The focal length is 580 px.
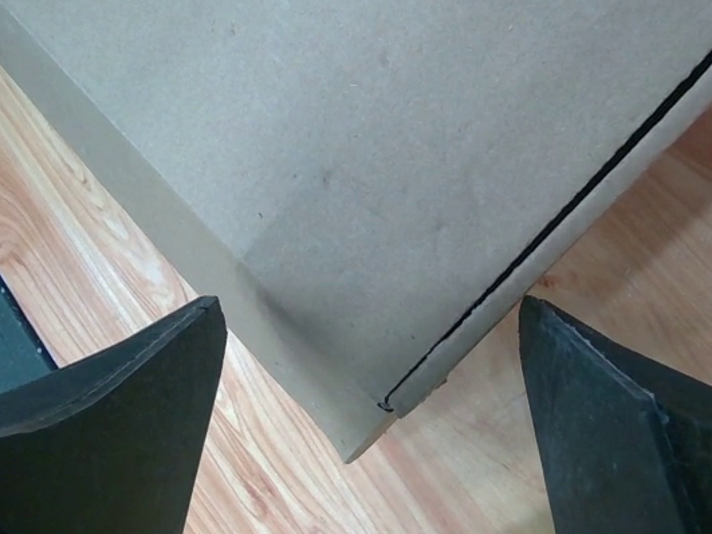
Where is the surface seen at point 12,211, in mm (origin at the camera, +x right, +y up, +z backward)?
(-169, 28, -285)

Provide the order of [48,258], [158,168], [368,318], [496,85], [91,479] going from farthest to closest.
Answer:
[48,258] > [158,168] > [368,318] > [496,85] > [91,479]

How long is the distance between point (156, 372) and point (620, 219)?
0.133 m

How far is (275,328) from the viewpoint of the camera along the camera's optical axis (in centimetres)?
15.9

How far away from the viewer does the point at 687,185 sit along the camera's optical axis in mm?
157

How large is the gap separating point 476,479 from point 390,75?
0.453 ft

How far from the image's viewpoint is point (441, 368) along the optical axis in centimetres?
13.4

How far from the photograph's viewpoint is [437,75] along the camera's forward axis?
0.123 m

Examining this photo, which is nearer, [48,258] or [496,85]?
[496,85]

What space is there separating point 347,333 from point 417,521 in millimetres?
103

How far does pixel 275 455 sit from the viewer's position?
233mm

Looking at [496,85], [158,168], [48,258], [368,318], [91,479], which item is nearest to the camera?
[91,479]

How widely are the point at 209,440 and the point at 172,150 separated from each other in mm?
138

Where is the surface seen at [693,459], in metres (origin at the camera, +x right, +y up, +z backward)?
(0.040, -0.023, -0.068)

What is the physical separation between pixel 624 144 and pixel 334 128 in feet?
0.209

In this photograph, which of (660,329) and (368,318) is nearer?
(368,318)

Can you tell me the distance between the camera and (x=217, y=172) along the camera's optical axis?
0.153 m

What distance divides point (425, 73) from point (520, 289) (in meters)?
0.051

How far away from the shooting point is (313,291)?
0.145 meters

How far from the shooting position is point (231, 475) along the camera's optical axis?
0.802ft

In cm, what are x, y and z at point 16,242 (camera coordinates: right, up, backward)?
(-16.8, 1.2, -28.7)

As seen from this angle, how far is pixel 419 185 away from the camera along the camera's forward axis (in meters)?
0.128

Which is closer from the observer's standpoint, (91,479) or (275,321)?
(91,479)
